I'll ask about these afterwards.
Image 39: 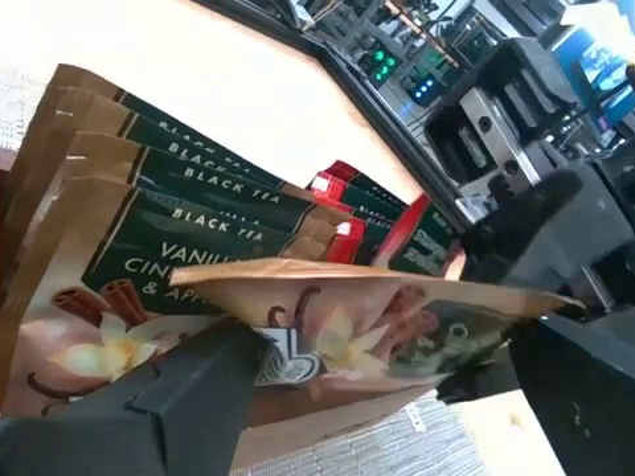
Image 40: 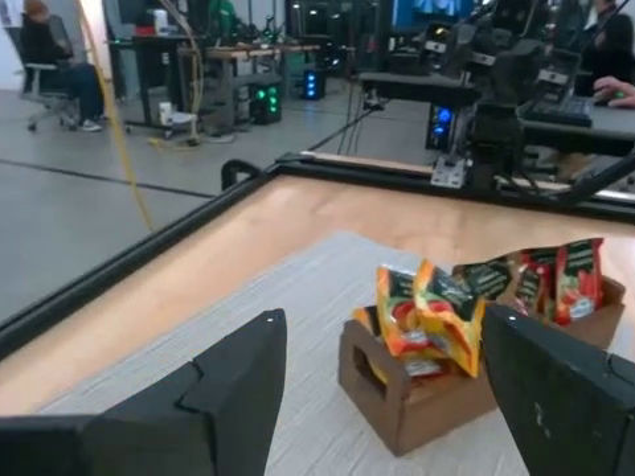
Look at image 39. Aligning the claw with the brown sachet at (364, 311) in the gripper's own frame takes 5 mm to the left and 13 mm up.
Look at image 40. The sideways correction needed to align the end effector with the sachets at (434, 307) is 57 mm to the right.
